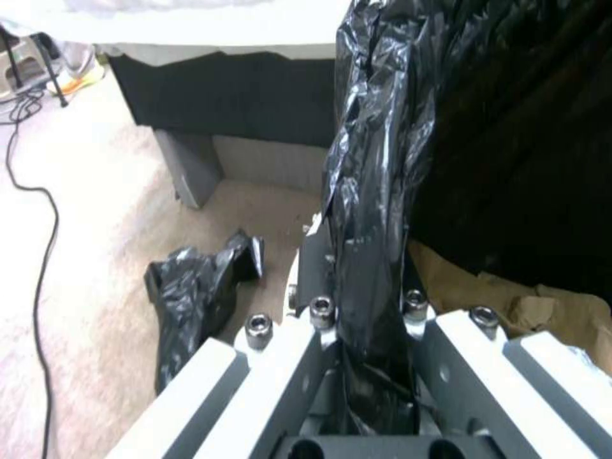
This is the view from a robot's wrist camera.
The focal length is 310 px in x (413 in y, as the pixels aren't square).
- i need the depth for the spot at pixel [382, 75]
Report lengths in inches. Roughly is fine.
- 4 inches.
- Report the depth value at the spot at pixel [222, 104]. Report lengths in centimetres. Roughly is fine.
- 55 centimetres.
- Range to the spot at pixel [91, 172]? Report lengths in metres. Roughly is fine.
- 1.01 metres.
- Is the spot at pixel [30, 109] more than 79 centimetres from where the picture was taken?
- Yes.
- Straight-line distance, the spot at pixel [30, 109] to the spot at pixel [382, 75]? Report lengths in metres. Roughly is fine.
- 1.92 metres.
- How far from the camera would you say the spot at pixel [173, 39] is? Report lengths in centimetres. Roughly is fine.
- 44 centimetres.
